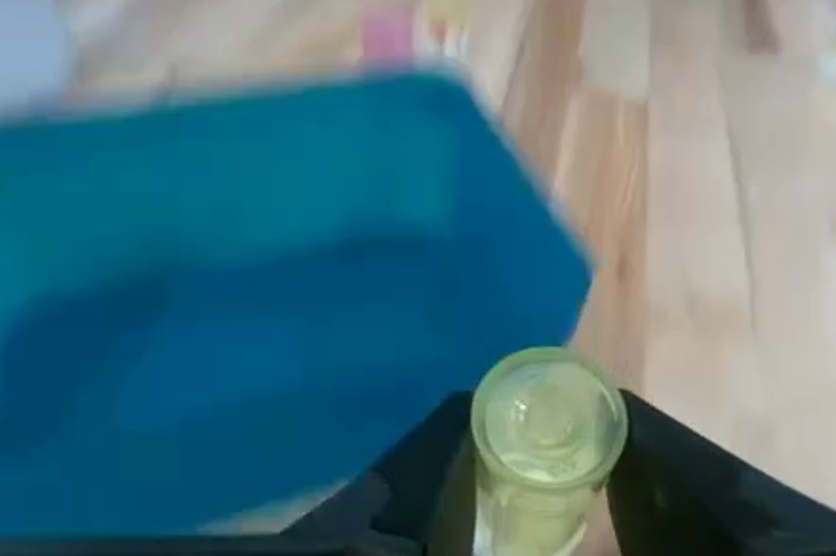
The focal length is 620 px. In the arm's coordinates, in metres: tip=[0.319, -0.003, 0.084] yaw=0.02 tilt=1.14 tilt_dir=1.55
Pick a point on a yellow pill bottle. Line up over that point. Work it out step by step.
Yellow pill bottle: pixel (543, 448)
Where the gripper would land: (547, 422)
Gap right in the image: about -0.004 m
Gap up in the image: about -0.015 m
Image right, in the arm's axes = (cos(yaw), sin(yaw)) = (cos(0.02), sin(0.02)) = (1.000, 0.020)
Image up, in the arm's axes = (-sin(yaw), cos(yaw)) = (-0.020, 1.000)
Move = gap right * image right + gap up * image up = -0.004 * (1.000, 0.020) + (-0.015) * (-0.020, 1.000) = (-0.004, -0.015) m
Target = tip + move = (0.319, -0.003) + (-0.004, -0.015) = (0.315, -0.018) m
Length of the move = sqrt((-0.004)^2 + (-0.015)^2) = 0.016 m
Lined up before moving (within 0.02 m)? 0.016 < 0.02, so yes
